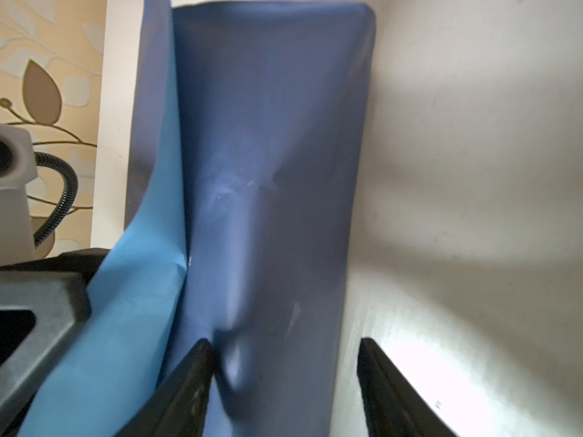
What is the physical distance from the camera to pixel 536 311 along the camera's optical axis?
3.64 inches

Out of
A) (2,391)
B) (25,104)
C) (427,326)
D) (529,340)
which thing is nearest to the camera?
(2,391)

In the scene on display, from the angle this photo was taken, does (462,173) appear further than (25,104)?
No

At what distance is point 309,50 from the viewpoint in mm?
86

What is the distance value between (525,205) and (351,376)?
113 millimetres

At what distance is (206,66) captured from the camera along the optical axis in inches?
3.28

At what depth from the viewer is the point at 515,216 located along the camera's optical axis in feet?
0.313

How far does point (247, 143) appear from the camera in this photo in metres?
0.082

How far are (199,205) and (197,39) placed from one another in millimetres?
55

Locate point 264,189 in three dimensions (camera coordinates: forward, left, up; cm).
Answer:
(8.2, 0.9, 0.9)

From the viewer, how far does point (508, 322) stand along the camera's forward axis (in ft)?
0.319

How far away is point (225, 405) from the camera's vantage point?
0.287 ft

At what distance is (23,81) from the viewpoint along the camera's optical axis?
461 millimetres

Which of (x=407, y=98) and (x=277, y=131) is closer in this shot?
(x=277, y=131)

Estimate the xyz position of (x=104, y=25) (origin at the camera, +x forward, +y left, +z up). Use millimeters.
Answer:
(527, 419, 404)

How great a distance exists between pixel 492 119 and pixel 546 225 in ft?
0.138

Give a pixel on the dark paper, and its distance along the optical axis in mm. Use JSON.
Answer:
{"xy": [269, 152], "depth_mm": 81}

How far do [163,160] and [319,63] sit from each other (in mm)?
63
